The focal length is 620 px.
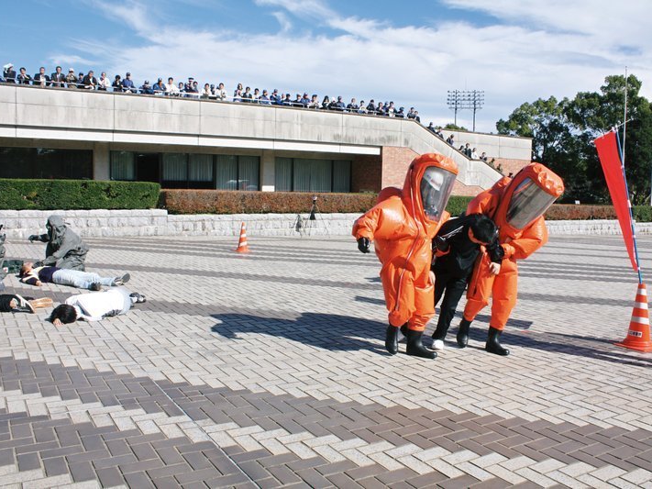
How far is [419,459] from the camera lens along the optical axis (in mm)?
4137

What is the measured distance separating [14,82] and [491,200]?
19.9 metres

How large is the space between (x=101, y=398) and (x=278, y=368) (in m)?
1.70

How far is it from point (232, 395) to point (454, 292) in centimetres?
292

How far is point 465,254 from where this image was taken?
6.79m

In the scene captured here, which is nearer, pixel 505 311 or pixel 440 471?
pixel 440 471

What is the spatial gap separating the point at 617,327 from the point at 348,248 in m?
10.7

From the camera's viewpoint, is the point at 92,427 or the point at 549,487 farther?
the point at 92,427

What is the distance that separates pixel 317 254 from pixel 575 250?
9617 mm

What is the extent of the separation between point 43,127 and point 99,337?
17.2 meters

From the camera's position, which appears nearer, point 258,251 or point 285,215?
point 258,251

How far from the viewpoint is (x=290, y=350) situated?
6.72 meters

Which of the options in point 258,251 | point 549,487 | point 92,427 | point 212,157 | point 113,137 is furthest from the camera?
point 212,157

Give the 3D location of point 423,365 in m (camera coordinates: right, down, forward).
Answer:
(1.00, 1.24, 6.36)

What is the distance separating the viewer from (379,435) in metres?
4.51

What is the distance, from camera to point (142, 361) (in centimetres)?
618

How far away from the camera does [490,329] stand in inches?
276

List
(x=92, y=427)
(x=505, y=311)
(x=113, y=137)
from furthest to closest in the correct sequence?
(x=113, y=137), (x=505, y=311), (x=92, y=427)

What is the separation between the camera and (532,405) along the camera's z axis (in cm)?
524

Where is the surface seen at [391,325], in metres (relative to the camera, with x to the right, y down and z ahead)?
(0.70, 0.87, 6.65)

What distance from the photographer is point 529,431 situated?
15.3ft

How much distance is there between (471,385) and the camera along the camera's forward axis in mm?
5749

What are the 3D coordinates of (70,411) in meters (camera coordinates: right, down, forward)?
(-1.96, 1.28, 4.76)
